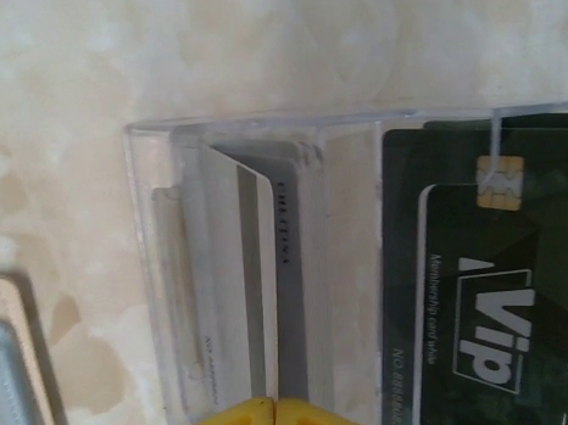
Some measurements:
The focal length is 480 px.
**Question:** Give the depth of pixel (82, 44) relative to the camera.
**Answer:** Approx. 0.122 meters.

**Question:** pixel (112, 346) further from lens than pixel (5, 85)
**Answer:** Yes.

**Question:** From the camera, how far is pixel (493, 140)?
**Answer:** Approx. 0.096 meters.

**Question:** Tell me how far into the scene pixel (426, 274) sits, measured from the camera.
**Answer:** Approx. 0.112 meters.

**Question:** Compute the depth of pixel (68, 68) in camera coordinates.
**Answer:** Approx. 0.122 meters.

